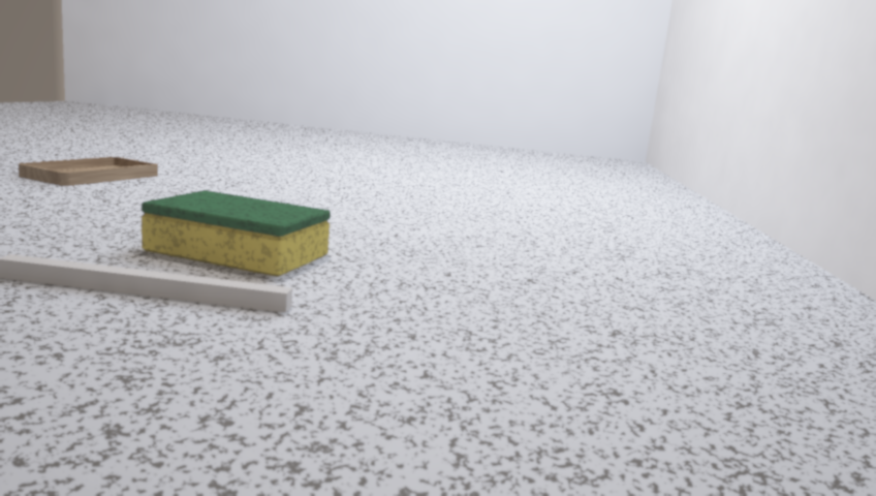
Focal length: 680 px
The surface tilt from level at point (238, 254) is 90°.
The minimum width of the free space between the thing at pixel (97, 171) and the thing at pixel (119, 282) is 23.7 cm.
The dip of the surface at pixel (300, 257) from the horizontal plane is 89°.
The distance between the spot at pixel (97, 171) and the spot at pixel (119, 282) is 29.2 cm.
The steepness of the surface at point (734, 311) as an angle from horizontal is 0°.
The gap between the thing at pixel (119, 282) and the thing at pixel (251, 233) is 4.0 cm.
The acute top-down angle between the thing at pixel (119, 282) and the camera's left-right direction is 5°.
